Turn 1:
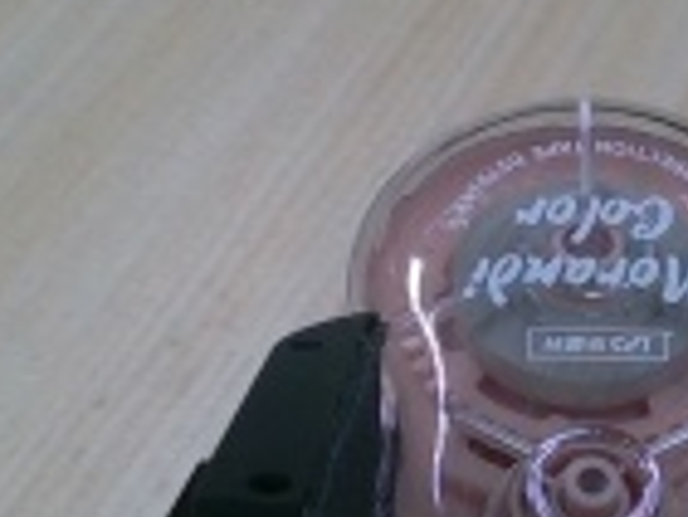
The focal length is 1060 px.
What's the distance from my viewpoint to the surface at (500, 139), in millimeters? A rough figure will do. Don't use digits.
one hundred thirteen millimetres
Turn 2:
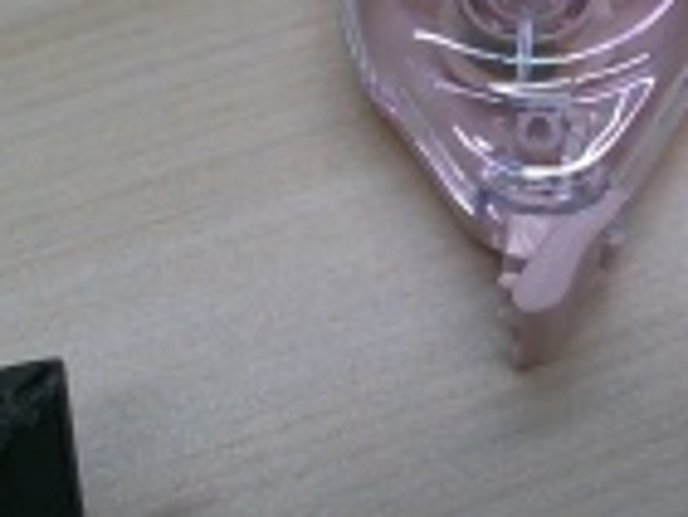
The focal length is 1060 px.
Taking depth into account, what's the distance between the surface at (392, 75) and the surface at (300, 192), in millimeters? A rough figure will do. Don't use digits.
sixteen millimetres
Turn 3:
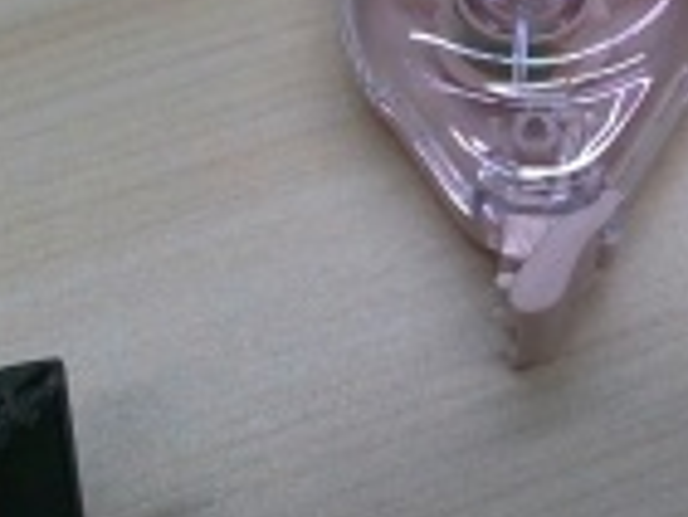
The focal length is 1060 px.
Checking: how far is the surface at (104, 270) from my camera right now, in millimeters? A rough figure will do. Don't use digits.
one hundred nineteen millimetres
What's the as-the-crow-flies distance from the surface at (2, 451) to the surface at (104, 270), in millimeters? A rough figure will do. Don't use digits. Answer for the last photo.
forty-three millimetres
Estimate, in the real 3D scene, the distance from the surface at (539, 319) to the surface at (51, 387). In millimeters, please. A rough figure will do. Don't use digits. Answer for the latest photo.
forty-two millimetres
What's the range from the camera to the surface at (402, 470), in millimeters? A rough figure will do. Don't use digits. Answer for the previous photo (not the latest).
one hundred two millimetres
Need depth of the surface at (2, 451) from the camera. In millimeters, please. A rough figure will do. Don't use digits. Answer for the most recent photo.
seventy-eight millimetres
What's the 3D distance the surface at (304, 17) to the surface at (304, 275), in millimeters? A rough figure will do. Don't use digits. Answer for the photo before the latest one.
thirty-six millimetres
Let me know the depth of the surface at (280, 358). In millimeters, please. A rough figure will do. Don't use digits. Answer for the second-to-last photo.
one hundred eleven millimetres
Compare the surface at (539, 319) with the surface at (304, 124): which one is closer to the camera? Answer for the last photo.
the surface at (539, 319)
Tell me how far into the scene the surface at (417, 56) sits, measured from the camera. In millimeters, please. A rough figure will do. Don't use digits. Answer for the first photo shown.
one hundred sixty-three millimetres
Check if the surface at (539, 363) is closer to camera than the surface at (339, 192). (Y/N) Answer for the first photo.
Y
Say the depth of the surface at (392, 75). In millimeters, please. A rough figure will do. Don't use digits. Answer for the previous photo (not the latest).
one hundred seventeen millimetres
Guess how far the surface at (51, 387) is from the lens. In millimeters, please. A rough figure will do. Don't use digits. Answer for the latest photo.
eighty-five millimetres
